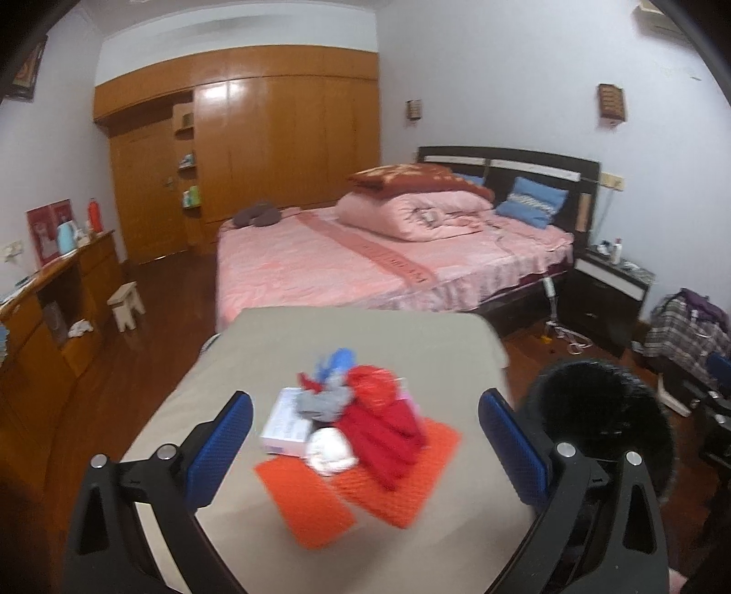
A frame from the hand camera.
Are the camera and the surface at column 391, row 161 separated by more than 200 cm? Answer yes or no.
Yes.

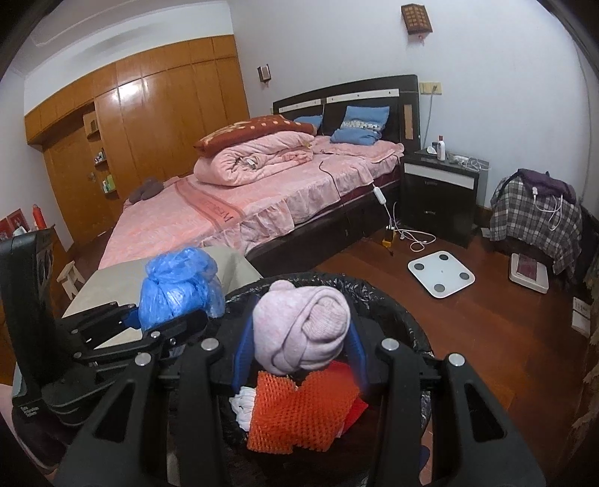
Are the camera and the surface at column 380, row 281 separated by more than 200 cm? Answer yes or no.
No.

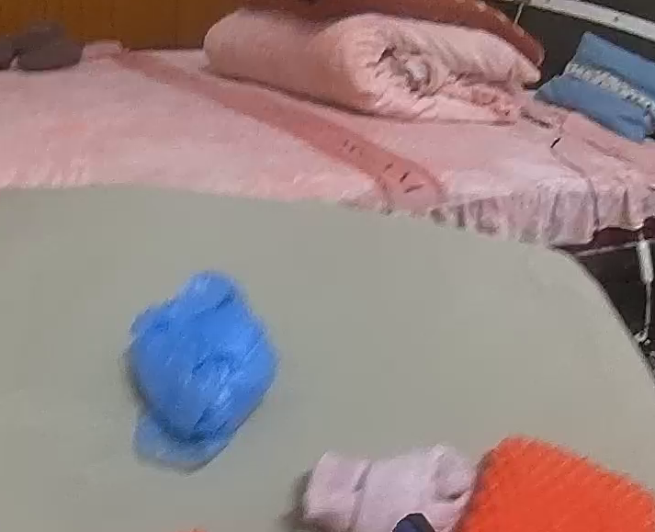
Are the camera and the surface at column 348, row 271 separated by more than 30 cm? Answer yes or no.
Yes.

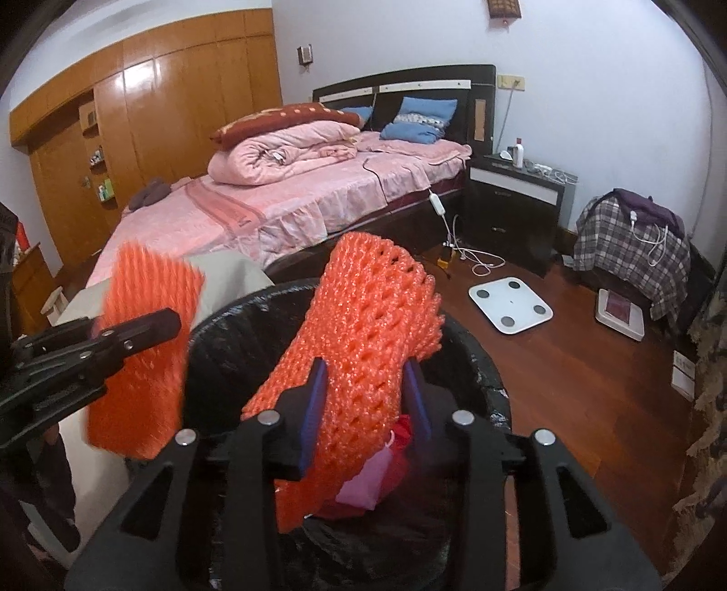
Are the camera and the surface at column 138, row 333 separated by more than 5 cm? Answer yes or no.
Yes.

